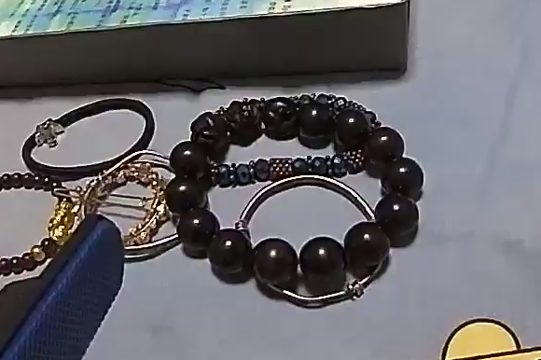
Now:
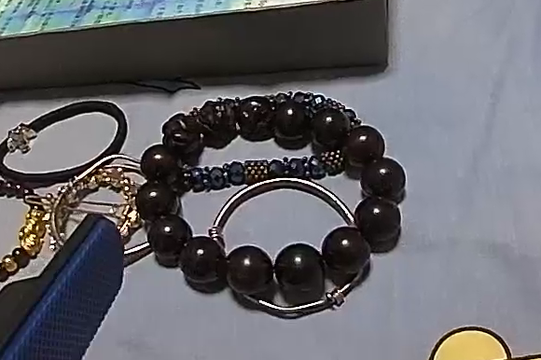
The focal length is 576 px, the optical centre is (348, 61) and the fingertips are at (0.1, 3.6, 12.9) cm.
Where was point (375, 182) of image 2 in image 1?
[394, 180]
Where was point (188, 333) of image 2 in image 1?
[214, 320]
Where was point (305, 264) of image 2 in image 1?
[328, 256]
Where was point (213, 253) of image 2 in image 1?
[240, 245]
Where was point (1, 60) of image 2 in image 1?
[27, 56]
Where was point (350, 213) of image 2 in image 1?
[370, 209]
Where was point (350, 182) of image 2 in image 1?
[370, 180]
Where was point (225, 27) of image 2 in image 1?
[249, 30]
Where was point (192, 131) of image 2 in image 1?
[219, 128]
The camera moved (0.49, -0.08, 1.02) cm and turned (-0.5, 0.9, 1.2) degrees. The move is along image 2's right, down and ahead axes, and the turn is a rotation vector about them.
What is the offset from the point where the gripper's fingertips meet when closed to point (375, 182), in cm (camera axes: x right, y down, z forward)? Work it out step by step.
Same point in image 1: (394, 180)
Lens distortion: too large to triangulate
Depth ≈ 18.3 cm
Right of the camera = (x - centre x) × depth / focal length = (375 - 348) × 18.3 / 576 = 0.9 cm
Down from the camera = (y - centre y) × depth / focal length = (182 - 61) × 18.3 / 576 = 3.8 cm
From the fingertips = (right, down, depth) - fingertips = (0.9, 3.8, 18.3) - (0.1, 3.6, 12.9) = (0.8, 0.2, 5.4) cm
Between the fingers? no
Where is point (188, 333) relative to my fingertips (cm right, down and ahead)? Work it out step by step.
Same point in image 1: (214, 320)
Lens distortion: too large to triangulate
Depth ≈ 15.6 cm
Right of the camera ≈ -4.8 cm
Down from the camera ≈ 8.3 cm
From the fingertips = (right, down, depth) - fingertips = (-4.8, 8.3, 15.6) - (0.1, 3.6, 12.9) = (-4.9, 4.7, 2.7) cm
Between the fingers? no
